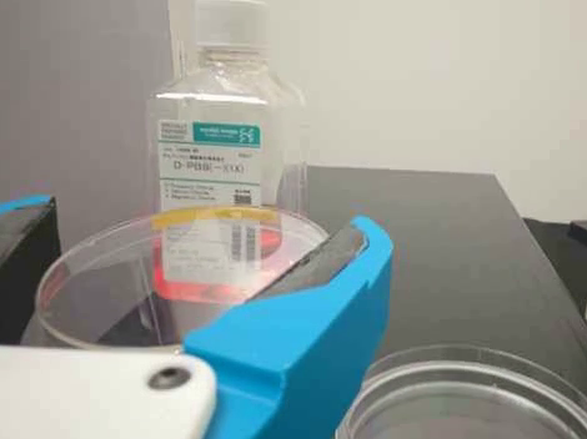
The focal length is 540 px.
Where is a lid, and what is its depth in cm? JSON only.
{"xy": [226, 23], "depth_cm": 28.4}
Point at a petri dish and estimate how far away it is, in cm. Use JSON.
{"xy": [437, 410], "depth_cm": 21.5}
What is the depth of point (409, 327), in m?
0.292
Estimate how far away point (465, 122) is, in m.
1.062
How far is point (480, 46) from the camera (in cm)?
102.4
